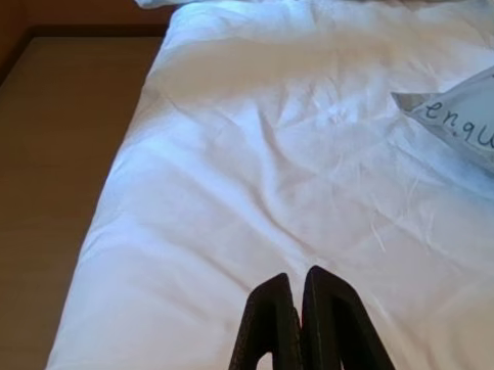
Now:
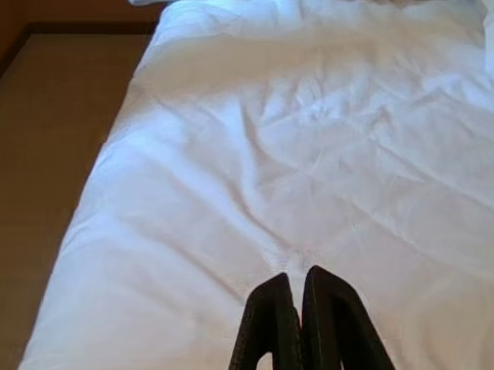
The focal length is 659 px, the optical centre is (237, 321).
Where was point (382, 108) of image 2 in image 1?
[399, 112]
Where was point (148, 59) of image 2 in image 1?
[161, 63]
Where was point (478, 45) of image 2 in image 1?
[493, 48]
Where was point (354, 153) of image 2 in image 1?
[374, 157]
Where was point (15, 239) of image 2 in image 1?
[22, 243]
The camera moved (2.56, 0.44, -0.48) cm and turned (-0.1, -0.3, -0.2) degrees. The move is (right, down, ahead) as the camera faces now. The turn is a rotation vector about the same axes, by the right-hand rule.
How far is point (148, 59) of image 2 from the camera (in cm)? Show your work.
Match in image 1: (161, 63)
Lens distortion: small
Corrected for the turn = (161, 63) rotated by (0.1, 0.3, 0.2) degrees = (165, 62)
Parallax in x = 165 - 148 = 17 px
Pixels from centre = 165 - 237 = -72 px
Depth = (focal length * move right - pixels from centre * move ahead) / parallax = (659 * 2.56 - (-72) * (-0.48)) / 17 = (1687.04 - 34.56) / 17 = 1652.48 / 17 = 97.2 cm
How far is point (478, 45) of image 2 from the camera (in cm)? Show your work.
Match in image 1: (493, 48)
Lens distortion: small
Corrected for the turn = (493, 48) rotated by (0.1, 0.3, 0.2) degrees = (498, 47)
Parallax in x = 498 - 478 = 20 px
Pixels from centre = 498 - 237 = 261 px
Depth = (focal length * move right - pixels from centre * move ahead) / parallax = (659 * 2.56 - 261 * (-0.48)) / 20 = (1687.04 - (-125.28)) / 20 = 1812.32 / 20 = 90.6 cm
